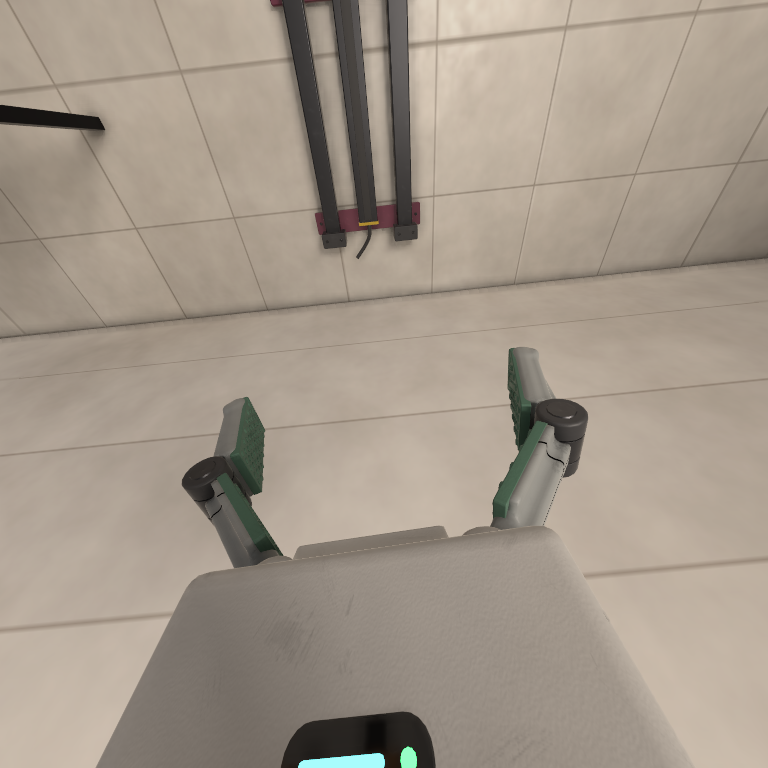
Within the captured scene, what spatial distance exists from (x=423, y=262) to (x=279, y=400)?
66.7 cm

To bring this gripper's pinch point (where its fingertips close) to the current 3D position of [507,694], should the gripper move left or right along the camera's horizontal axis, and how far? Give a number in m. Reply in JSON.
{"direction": "right", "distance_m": 0.019}

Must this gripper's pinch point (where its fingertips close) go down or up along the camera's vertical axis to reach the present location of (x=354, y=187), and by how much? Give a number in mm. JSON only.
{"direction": "up", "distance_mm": 573}

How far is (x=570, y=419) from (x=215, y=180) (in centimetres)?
106.3

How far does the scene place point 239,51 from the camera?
0.661m

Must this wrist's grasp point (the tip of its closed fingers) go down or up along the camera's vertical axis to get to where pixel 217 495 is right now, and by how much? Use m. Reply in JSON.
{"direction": "down", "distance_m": 0.034}

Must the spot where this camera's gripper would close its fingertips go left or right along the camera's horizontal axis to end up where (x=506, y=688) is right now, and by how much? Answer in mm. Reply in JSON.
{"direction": "right", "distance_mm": 19}

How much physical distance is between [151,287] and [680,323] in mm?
1596

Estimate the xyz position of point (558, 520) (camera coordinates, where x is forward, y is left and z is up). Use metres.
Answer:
(0.403, -0.244, -0.191)

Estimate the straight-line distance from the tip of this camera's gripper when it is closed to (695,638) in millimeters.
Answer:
443

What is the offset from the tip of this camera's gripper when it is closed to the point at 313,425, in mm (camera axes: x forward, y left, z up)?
(427, 141, -80)

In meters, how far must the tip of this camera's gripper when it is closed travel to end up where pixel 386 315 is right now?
0.815

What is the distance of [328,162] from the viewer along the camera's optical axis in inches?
30.09

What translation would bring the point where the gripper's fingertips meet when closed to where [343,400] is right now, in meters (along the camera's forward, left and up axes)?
(0.478, 0.087, -0.032)

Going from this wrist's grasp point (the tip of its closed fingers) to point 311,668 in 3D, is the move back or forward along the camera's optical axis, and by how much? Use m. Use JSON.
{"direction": "back", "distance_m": 0.115}

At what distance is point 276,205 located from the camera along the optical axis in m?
0.852

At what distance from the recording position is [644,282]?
966 millimetres

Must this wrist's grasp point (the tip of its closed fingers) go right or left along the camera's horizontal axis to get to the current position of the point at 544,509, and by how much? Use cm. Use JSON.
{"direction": "right", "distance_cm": 4.7}

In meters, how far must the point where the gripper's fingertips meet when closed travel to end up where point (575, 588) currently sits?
0.121

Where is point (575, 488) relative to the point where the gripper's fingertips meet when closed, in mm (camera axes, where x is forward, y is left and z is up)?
(278, -293, -154)
